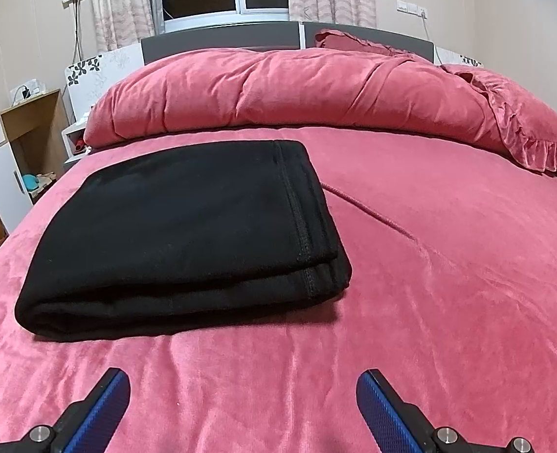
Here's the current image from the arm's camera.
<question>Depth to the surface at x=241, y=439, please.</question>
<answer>Approximately 148 mm.</answer>
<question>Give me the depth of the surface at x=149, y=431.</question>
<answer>Approximately 147 mm.</answer>
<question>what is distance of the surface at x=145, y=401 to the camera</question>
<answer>Approximately 164 mm.</answer>
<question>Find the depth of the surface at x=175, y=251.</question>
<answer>Approximately 203 mm.</answer>
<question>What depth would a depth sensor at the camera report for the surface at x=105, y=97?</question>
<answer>Approximately 611 mm.</answer>
